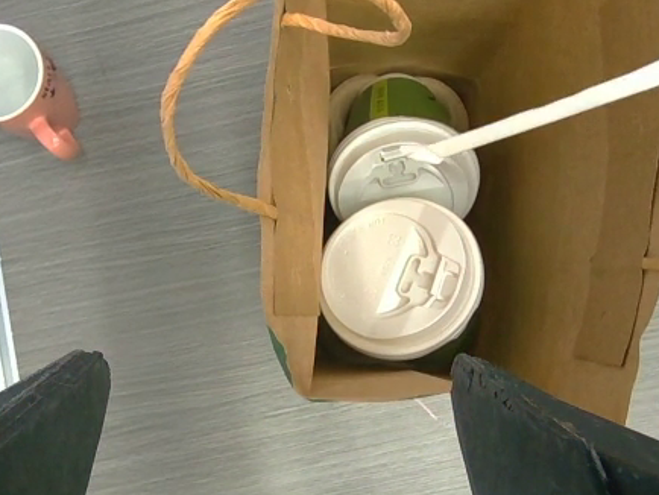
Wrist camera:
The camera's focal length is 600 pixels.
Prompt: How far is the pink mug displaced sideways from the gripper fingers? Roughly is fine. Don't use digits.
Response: left by twenty centimetres

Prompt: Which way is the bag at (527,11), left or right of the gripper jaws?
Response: right

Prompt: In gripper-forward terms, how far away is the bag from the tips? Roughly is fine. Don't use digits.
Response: twenty-three centimetres

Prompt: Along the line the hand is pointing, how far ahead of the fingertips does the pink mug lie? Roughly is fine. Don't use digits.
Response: thirty-two centimetres

